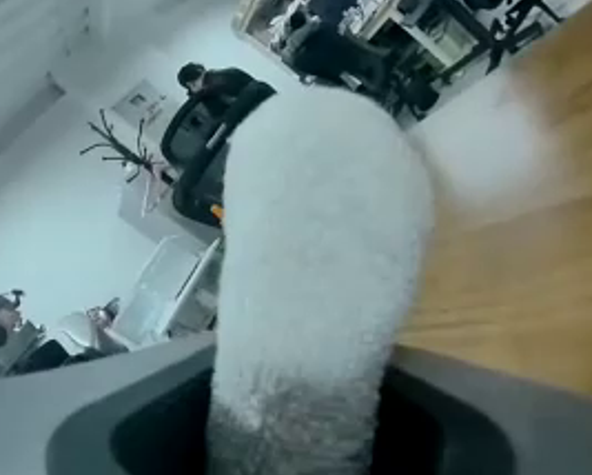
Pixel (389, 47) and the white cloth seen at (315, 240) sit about 2.55 metres from each other.
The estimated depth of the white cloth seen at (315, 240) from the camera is 0.07 metres.
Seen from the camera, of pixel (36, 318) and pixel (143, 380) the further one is pixel (36, 318).
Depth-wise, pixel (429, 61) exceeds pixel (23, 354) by 2.26 metres.
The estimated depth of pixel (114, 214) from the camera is 2.64 metres.
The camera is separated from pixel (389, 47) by 2.13 metres.
